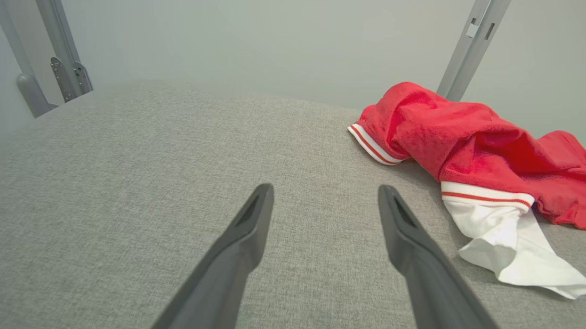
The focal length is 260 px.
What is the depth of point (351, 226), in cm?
20.5
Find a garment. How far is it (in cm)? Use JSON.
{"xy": [417, 130], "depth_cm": 23.5}
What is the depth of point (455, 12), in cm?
54.8
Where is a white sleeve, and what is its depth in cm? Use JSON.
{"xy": [507, 249], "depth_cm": 17.1}
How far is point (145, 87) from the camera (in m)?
0.361
